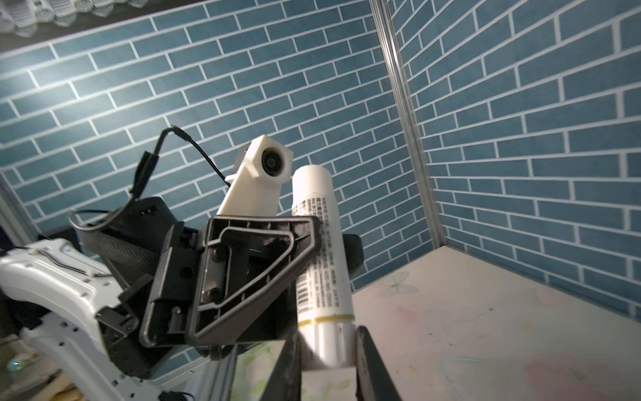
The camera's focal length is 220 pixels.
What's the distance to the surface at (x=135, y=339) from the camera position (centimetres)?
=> 19.8 centimetres
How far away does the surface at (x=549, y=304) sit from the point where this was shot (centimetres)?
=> 43.6 centimetres
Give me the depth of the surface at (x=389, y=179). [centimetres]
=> 74.3 centimetres
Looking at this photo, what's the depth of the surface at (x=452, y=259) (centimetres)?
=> 66.7 centimetres
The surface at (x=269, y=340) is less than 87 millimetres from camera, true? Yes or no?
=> no
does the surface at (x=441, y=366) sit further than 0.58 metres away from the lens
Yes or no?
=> no
